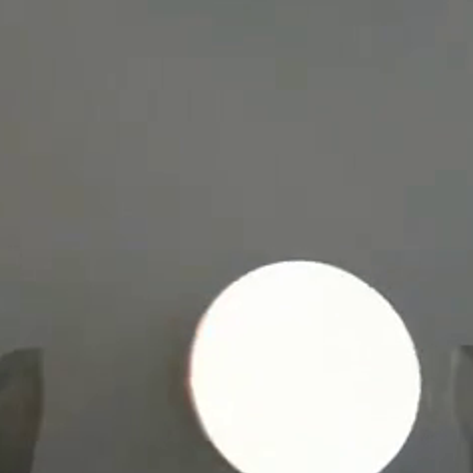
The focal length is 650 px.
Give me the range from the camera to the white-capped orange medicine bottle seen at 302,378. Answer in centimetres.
13.3
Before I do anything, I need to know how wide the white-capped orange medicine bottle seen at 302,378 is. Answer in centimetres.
4.8
